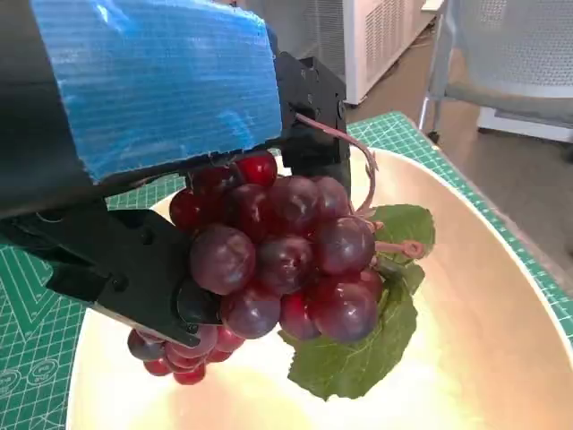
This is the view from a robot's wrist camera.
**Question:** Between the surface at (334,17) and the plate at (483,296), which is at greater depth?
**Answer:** the surface at (334,17)

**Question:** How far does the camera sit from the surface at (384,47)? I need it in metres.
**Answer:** approx. 1.79 m

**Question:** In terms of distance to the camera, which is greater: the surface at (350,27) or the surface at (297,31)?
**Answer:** the surface at (297,31)

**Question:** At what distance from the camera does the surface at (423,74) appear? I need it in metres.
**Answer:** approx. 1.86 m

